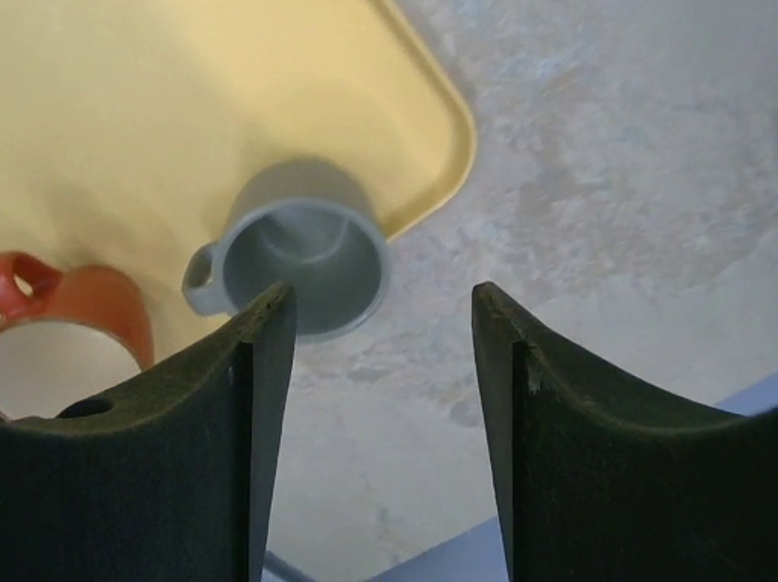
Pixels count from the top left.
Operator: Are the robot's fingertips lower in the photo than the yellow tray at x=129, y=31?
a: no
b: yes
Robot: b: yes
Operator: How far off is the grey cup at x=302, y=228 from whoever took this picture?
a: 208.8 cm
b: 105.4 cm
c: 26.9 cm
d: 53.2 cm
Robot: c: 26.9 cm
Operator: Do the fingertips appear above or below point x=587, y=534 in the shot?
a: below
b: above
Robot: b: above
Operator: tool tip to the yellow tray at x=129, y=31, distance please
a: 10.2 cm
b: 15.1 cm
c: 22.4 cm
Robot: b: 15.1 cm
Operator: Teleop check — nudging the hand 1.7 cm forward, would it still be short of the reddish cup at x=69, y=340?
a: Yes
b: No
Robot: a: Yes
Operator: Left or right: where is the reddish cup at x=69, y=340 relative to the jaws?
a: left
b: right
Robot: a: left
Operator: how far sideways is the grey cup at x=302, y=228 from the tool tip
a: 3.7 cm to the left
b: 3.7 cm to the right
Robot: a: 3.7 cm to the left
